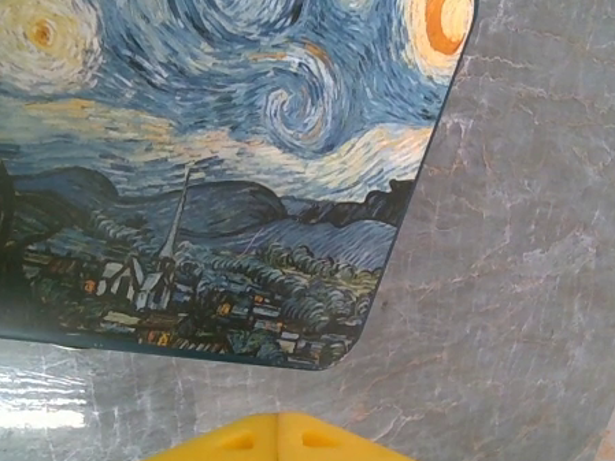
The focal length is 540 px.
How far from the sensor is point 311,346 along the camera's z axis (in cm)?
15.9

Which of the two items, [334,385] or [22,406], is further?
[334,385]

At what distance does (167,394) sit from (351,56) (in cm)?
15.5

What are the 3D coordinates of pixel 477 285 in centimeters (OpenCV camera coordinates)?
(10.3, 3.3, 33.4)

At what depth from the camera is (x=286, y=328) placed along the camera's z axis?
0.498ft

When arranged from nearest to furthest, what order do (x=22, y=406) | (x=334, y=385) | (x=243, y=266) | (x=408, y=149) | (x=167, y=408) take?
(x=243, y=266) < (x=408, y=149) < (x=22, y=406) < (x=167, y=408) < (x=334, y=385)

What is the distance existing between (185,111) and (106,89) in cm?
1.8

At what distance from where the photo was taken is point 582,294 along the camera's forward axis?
1.375 ft

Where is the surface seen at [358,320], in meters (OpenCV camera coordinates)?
(0.016, 0.028, 0.168)

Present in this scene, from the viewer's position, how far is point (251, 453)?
0.245 ft

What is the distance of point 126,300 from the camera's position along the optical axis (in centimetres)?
12.0

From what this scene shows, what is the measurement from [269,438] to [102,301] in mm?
57

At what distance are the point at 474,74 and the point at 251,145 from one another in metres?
0.194

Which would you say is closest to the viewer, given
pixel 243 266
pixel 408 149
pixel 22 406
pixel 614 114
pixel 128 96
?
pixel 128 96

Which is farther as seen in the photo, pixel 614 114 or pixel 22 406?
pixel 614 114

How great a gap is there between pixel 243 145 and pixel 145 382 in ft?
0.419

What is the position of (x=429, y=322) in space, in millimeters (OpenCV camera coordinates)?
(70, 53, 314)

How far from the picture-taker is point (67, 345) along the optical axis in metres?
0.116

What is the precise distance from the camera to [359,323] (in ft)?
0.554

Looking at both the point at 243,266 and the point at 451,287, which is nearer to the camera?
the point at 243,266

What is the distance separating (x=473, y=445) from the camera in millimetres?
379

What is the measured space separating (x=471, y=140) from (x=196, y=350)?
0.215m

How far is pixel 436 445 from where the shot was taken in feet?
1.153
